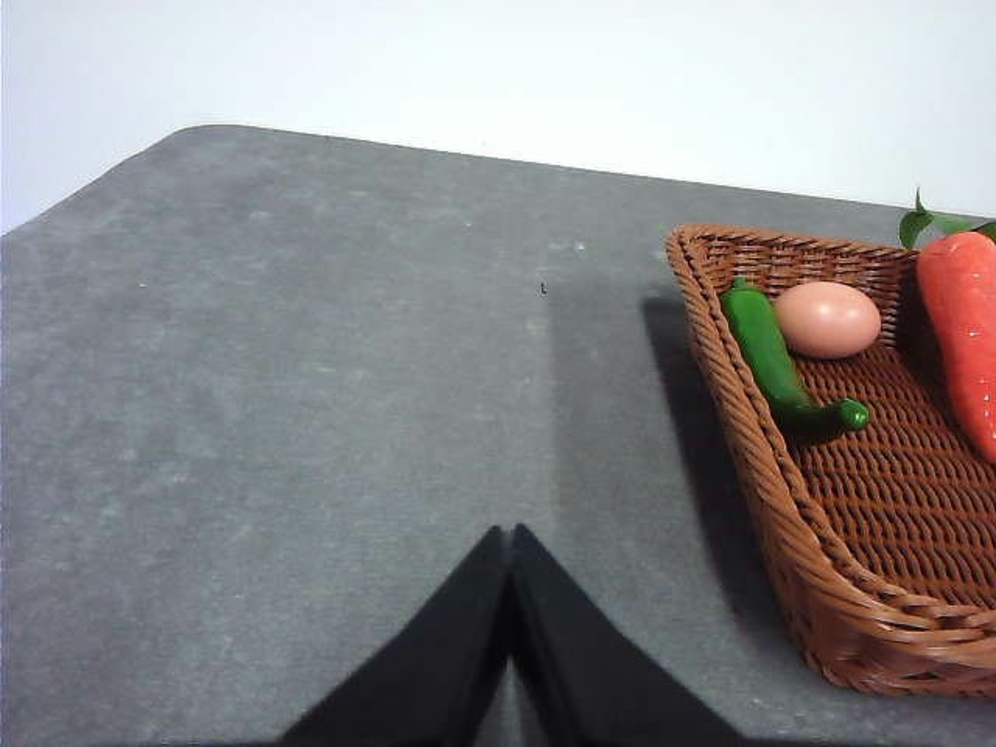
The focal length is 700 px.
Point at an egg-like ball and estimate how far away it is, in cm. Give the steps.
Pixel: (827, 316)
Edges: (827, 282), (827, 358)
Size in the image = 358 − 282 = 76 px
Real size ≈ 4.3 cm
Distance = focal length × real size ÷ size in the image = 700 × 4.3 ÷ 76 = 39.6 cm
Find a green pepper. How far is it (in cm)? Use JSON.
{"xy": [780, 366], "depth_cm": 34.7}
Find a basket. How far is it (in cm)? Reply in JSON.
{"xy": [780, 515], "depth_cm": 22.3}
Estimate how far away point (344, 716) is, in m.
0.070
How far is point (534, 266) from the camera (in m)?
0.505
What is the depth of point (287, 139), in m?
0.687
